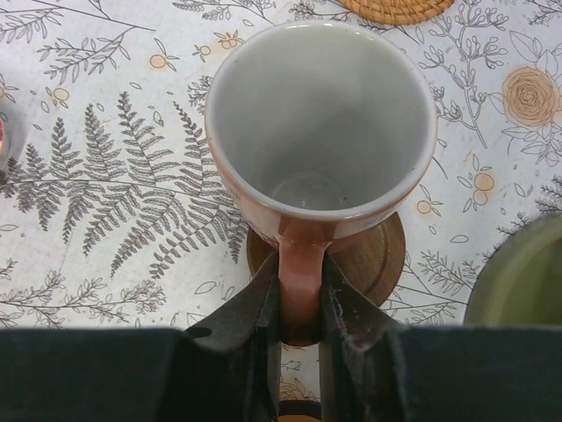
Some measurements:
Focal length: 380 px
est. distance the handle seen at (303, 281) to point (482, 287) (cm): 15.2
camera distance difference the round brown coaster seen at (371, 258) vs the mug seen at (320, 114) (cm): 7.7
extra depth of point (482, 287) over the handle seen at (303, 281) (cm): 10.1
distance to point (362, 248) minus distance to point (300, 32) (cm): 9.9
depth at point (441, 106) (cm): 22.9
distance camera to point (32, 112) (cm): 21.6
